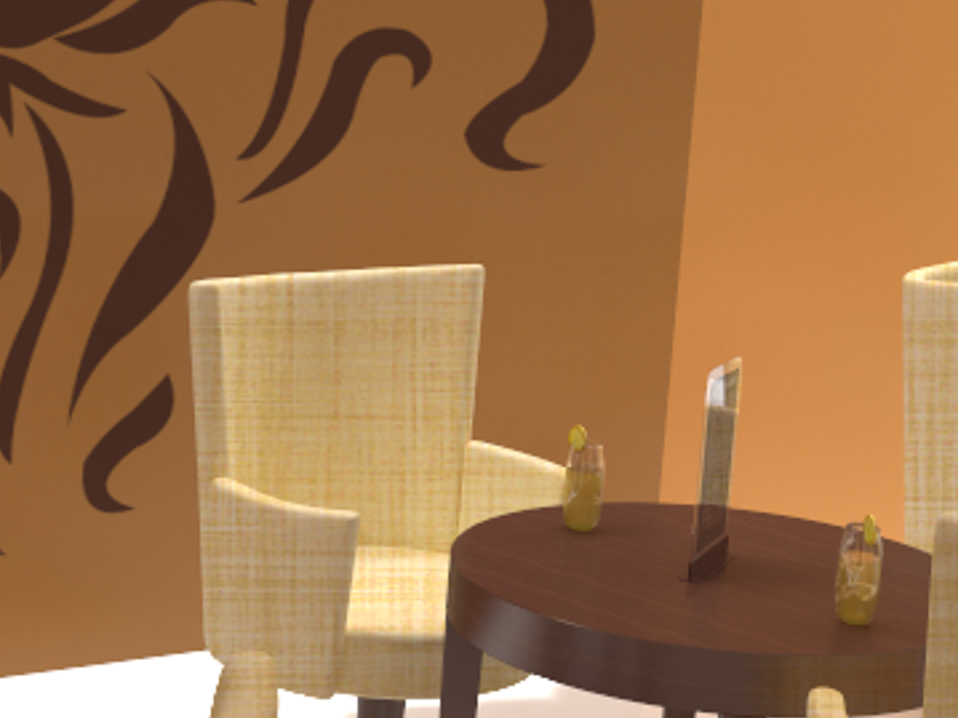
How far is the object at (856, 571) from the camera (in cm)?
357.7
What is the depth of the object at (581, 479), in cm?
400.9
